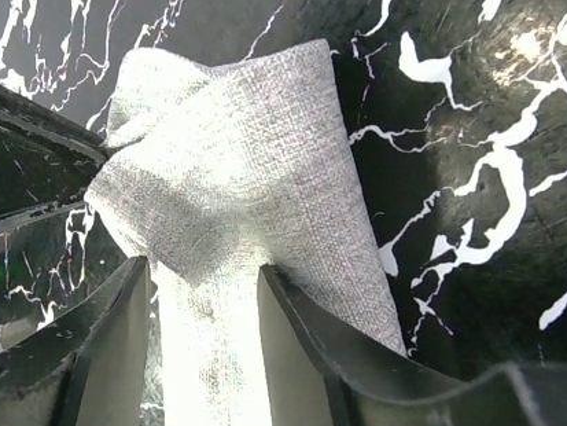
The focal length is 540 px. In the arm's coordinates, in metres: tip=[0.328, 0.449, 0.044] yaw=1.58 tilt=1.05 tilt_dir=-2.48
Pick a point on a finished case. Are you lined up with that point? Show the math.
Finished case: at (240, 169)
Going straight down, the gripper lands at: (212, 269)
Gap right in the image ~ 0.019 m
Gap up in the image ~ 0.029 m
Image right, in the arm's axes = (cos(yaw), sin(yaw)) = (cos(1.58), sin(1.58)) = (-0.009, 1.000)
Image up, in the arm's axes = (-sin(yaw), cos(yaw)) = (-1.000, -0.009)
Move = gap right * image right + gap up * image up = 0.019 * (-0.009, 1.000) + 0.029 * (-1.000, -0.009) = (-0.029, 0.019) m
Goal = tip + move = (0.328, 0.449) + (-0.029, 0.019) = (0.299, 0.468) m
Length of the move = sqrt((-0.029)**2 + 0.019**2) = 0.035 m
Lined up (within 0.02 m)? 0.035 >= 0.02, so no
